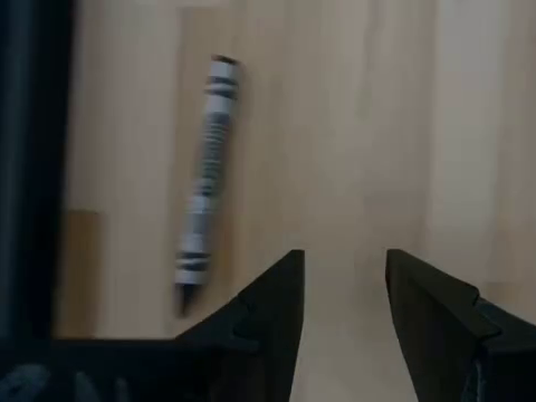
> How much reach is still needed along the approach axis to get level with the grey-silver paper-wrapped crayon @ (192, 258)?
1.5 cm.
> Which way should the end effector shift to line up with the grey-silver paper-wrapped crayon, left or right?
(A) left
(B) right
(A) left
